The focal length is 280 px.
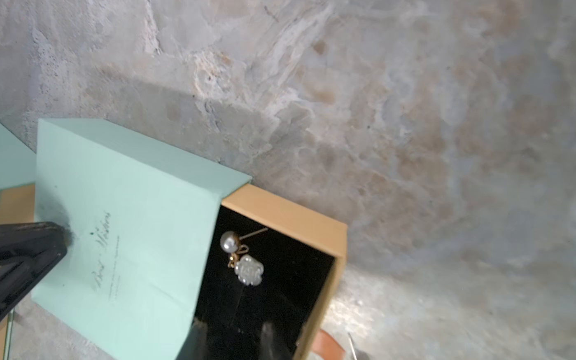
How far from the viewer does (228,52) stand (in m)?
0.120

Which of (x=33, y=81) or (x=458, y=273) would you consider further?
(x=33, y=81)

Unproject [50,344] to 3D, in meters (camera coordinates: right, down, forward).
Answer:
(-0.181, 0.118, 0.181)

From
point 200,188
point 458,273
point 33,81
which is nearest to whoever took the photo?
point 200,188

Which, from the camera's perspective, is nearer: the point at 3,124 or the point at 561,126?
the point at 561,126

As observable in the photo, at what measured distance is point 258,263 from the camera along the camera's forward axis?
0.358ft

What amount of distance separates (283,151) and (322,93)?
27 millimetres

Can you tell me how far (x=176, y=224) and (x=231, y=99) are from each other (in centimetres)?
5.8

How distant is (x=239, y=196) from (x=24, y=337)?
0.777 ft

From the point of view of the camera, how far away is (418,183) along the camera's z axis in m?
0.116

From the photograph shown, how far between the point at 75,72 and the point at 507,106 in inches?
7.67

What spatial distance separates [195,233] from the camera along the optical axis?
0.098 m

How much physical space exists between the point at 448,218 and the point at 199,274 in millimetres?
96

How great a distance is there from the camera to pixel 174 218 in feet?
0.323

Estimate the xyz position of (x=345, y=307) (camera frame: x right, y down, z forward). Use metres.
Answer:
(0.024, 0.053, 0.130)

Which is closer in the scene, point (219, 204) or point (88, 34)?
point (219, 204)

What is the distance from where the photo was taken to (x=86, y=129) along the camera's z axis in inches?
4.37

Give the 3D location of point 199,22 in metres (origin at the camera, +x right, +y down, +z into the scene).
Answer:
(-0.041, -0.066, 0.120)

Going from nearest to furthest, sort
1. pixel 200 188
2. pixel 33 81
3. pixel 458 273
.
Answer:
pixel 200 188, pixel 458 273, pixel 33 81

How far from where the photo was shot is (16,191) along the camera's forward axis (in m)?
0.126

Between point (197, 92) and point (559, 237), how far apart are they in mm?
144

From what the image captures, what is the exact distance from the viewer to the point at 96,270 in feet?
0.368

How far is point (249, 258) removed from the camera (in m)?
0.109
